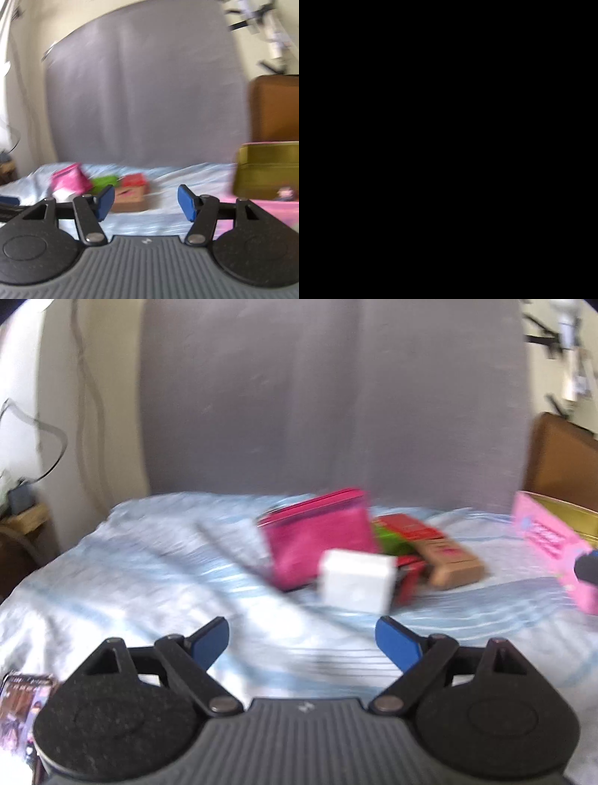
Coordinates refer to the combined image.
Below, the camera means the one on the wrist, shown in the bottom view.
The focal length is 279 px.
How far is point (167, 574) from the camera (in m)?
0.24
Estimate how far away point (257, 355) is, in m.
0.35
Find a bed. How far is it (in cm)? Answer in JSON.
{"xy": [112, 568], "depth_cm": 24.5}
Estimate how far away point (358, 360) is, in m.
0.35
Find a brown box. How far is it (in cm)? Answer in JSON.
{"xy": [453, 565], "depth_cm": 23.8}
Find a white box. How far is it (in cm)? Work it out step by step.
Position in the image: (356, 585)
Edge pixels: (318, 575), (394, 588)
Span in the image = sqrt((394 - 318)**2 + (588 - 575)**2) = 77 px
Actual span ~ 5.7 cm
Distance = focal length * actual span / span in the image = 279 * 5.7 / 77 = 20.7 cm
